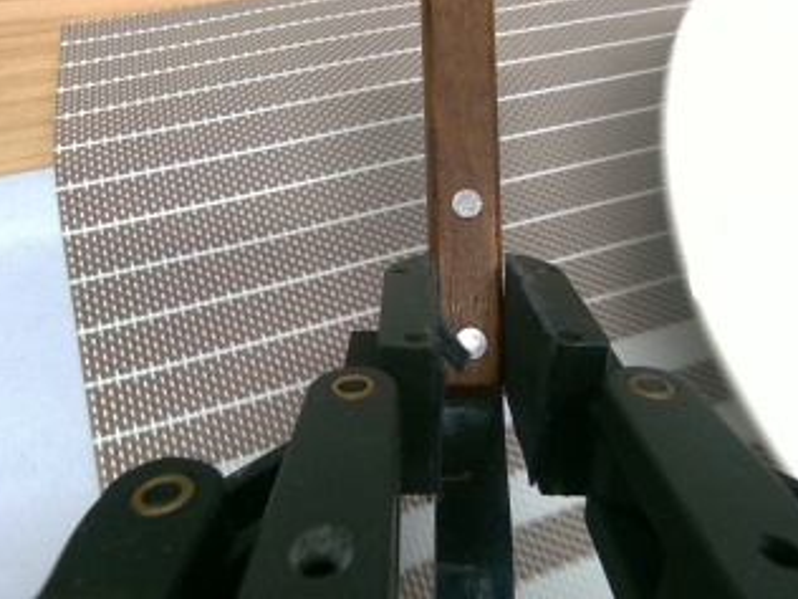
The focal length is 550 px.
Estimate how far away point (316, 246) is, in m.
0.140
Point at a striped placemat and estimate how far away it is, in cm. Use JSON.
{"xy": [241, 160], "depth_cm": 14.5}
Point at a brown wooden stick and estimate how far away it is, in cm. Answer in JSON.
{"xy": [455, 231], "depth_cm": 9.8}
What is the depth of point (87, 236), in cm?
13.4
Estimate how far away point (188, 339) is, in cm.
13.0
